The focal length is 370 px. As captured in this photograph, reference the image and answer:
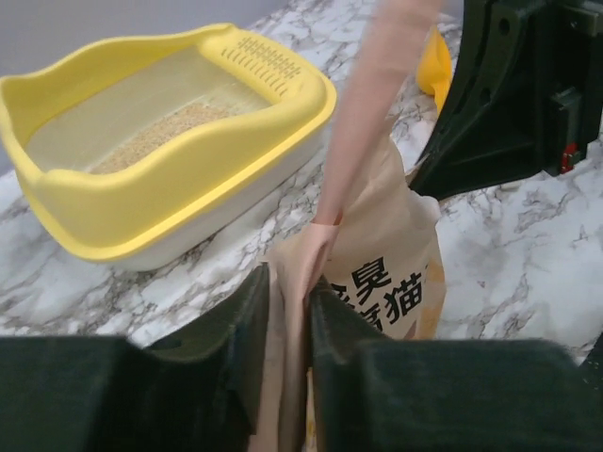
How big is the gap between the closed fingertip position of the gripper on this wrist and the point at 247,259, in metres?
0.29

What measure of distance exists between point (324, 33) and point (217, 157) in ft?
1.41

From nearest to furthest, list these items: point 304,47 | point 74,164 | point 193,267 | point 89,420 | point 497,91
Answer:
point 89,420 < point 497,91 < point 193,267 < point 74,164 < point 304,47

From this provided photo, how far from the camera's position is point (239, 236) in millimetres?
450

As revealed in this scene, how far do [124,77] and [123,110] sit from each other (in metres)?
0.05

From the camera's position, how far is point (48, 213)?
14.92 inches

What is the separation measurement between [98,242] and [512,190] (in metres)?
0.46

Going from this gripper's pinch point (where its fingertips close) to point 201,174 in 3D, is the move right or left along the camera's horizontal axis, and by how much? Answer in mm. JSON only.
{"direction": "left", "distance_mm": 95}

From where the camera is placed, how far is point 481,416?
1.18 inches

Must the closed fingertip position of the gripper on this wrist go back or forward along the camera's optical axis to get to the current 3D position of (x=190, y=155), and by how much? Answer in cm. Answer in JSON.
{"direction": "forward", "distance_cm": 19.7}

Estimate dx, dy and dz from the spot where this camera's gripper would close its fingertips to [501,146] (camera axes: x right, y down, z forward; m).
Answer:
(0.121, -0.068, 0.064)

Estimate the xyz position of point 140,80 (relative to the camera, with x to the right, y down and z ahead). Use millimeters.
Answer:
(-233, -214, 521)

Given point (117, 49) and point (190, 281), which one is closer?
point (190, 281)

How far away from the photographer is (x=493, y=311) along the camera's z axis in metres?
0.37

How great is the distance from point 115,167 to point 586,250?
0.60 m

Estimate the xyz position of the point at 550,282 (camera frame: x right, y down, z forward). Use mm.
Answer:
(257, 55, 381)

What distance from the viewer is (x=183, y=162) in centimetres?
34.5

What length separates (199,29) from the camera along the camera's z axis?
51.6cm

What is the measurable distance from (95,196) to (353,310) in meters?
0.29

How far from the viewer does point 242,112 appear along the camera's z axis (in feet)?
1.86

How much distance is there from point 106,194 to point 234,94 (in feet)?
1.02

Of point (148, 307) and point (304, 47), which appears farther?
point (304, 47)

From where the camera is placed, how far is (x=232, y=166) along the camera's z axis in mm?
381

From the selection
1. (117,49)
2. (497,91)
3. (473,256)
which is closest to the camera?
(497,91)

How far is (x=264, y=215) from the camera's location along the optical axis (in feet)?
1.52

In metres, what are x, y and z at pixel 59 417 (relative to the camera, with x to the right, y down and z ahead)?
(-0.025, 0.019, 0.037)

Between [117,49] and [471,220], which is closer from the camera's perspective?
[471,220]
